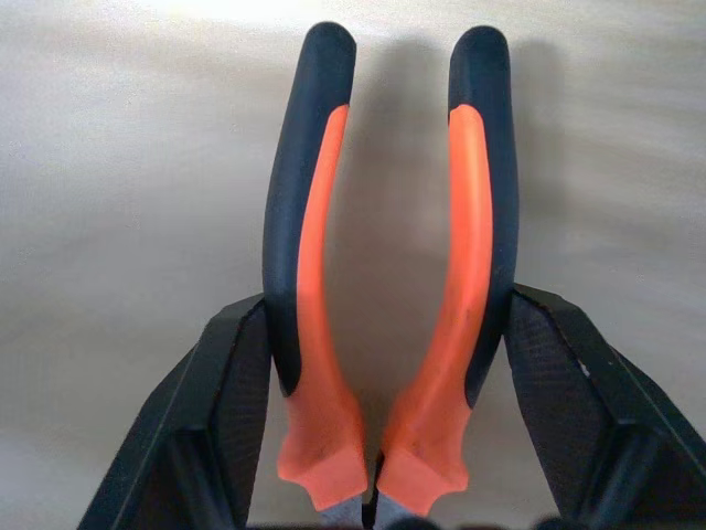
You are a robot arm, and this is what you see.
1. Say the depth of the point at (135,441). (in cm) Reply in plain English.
The distance between the lens and the point at (135,441) is 6.2 cm.
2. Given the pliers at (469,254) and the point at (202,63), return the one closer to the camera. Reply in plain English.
Between the pliers at (469,254) and the point at (202,63), the lens is nearest to the pliers at (469,254).
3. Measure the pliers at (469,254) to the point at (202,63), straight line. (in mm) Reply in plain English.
Going straight from the pliers at (469,254) to the point at (202,63) covers 94 mm.
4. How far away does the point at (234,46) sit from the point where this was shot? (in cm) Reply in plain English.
Along the camera's viewing axis, the point at (234,46) is 12.3 cm out.
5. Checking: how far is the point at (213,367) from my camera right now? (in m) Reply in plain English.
From where the picture was taken, the point at (213,367) is about 0.069 m away.
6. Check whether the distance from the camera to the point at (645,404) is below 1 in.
no
